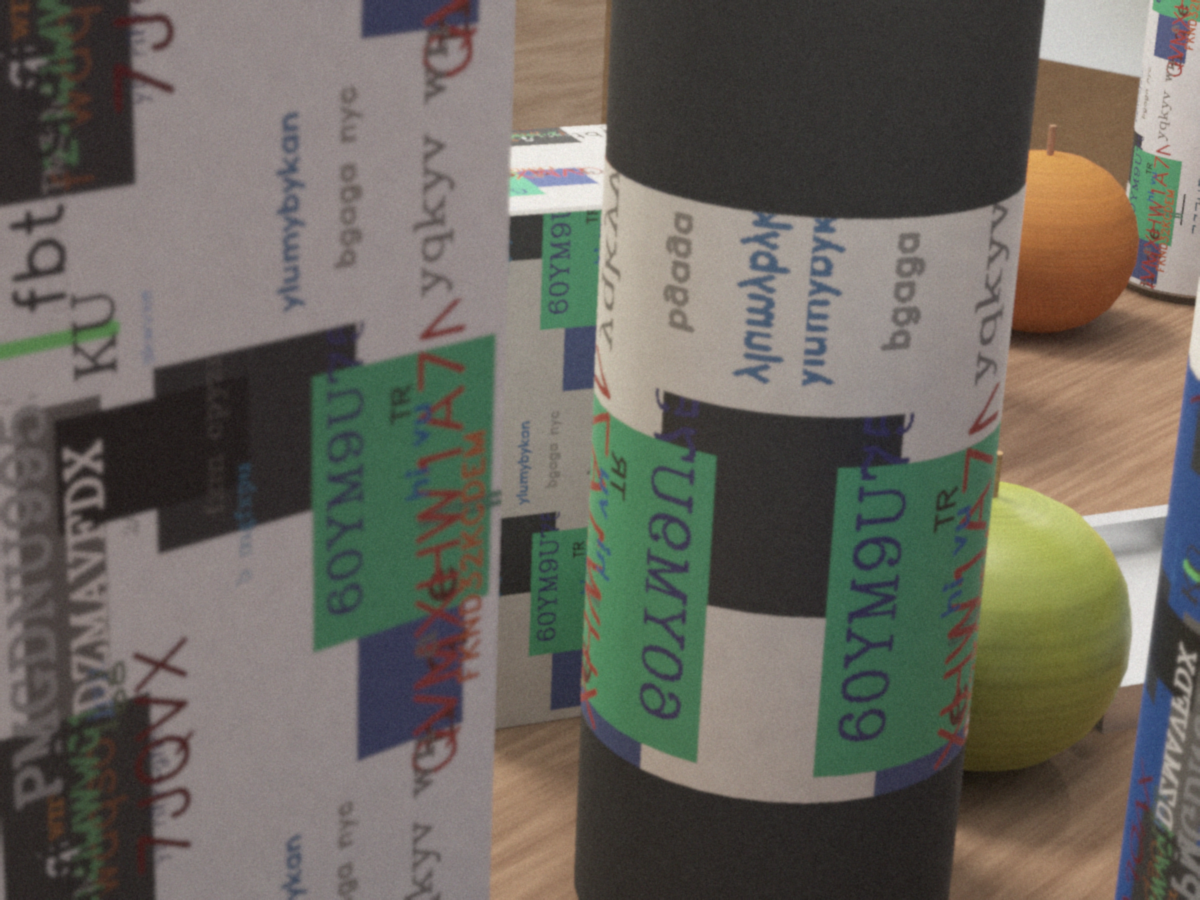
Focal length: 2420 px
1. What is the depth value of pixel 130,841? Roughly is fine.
~27 cm
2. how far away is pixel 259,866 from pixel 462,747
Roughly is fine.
~3 cm
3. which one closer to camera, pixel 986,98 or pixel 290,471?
Pixel 290,471
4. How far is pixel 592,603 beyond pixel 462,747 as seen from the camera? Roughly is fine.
~15 cm
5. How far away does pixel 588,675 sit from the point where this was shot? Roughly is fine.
~46 cm
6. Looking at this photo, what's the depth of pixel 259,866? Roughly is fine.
~28 cm
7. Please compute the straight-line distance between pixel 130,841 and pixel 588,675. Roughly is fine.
~20 cm
